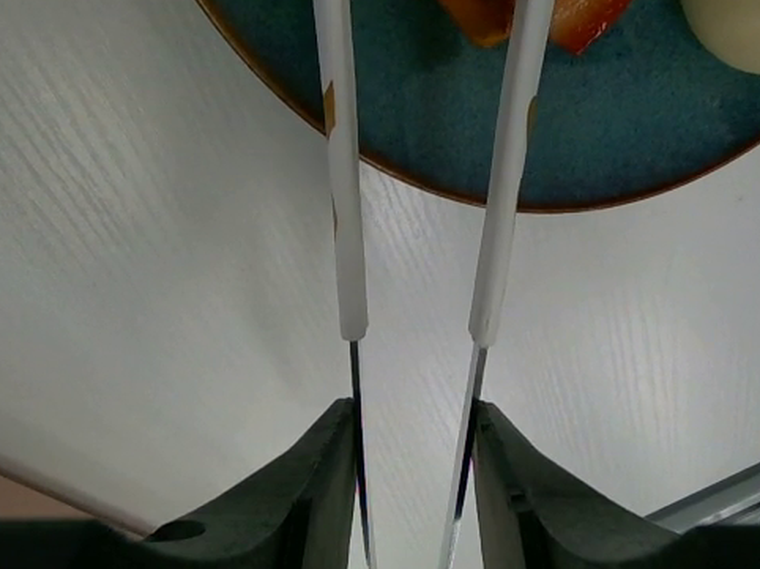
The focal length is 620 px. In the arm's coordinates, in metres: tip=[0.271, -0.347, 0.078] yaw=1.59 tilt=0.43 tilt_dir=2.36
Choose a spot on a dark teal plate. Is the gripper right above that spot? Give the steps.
Dark teal plate: pixel (642, 112)
Spot straight below the gripper: (359, 291)
Offset right in the image ≈ 0.078 m
Offset up in the image ≈ 0.058 m
Image right, in the arm's axes = (cos(yaw), sin(yaw)) = (cos(1.59), sin(1.59)) = (-0.019, 1.000)
Image up, in the arm's axes = (-sin(yaw), cos(yaw)) = (-1.000, -0.019)
Move = offset right × image right + offset up × image up = 0.078 × (-0.019, 1.000) + 0.058 × (-1.000, -0.019) = (-0.059, 0.077) m
Goal = tip + move = (0.271, -0.347) + (-0.059, 0.077) = (0.212, -0.270) m
Length of the move = √((-0.059)² + 0.077²) = 0.097 m
Lined up (within 0.02 m)? 0.097 ≥ 0.02, so no
